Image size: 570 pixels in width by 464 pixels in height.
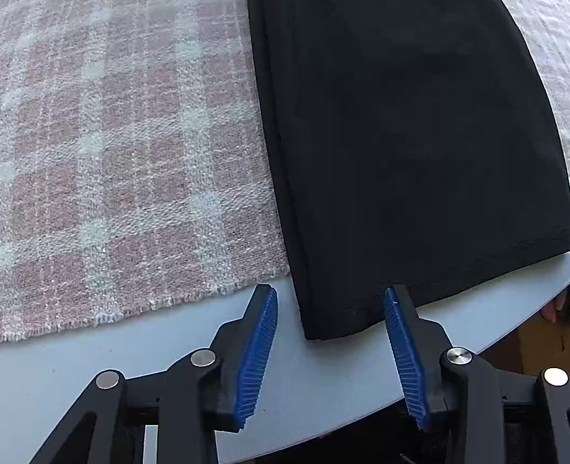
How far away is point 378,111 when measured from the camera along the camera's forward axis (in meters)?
0.146

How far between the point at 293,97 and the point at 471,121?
0.342 feet

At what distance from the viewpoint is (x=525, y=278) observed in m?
0.163

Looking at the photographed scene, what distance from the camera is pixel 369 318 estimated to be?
13.2cm

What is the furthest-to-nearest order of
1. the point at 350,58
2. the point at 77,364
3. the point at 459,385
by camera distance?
the point at 350,58 > the point at 77,364 > the point at 459,385

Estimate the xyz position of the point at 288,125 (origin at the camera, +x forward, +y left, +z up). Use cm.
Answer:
(13.5, -0.1, 4.4)

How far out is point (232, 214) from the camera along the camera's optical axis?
13.1cm

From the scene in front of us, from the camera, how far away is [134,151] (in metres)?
0.125

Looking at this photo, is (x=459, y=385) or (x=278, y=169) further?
(x=278, y=169)

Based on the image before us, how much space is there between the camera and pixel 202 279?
12.5cm

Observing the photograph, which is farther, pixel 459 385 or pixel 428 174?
pixel 428 174

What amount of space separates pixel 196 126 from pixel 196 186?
0.026 meters

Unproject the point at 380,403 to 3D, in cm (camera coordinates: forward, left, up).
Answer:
(13.3, -4.1, -7.9)

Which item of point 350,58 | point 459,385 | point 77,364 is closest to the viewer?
point 459,385

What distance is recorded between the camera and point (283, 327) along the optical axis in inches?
5.12

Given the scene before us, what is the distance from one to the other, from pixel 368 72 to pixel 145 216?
122mm

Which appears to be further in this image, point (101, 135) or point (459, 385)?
point (101, 135)

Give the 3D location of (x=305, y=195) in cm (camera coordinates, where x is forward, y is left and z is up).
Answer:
(13.3, -0.8, 1.5)

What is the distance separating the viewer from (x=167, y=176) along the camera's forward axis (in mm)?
127

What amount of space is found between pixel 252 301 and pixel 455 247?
0.336ft

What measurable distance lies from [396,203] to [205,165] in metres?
0.084

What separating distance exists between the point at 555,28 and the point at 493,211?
309mm

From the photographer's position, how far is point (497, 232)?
15.5cm
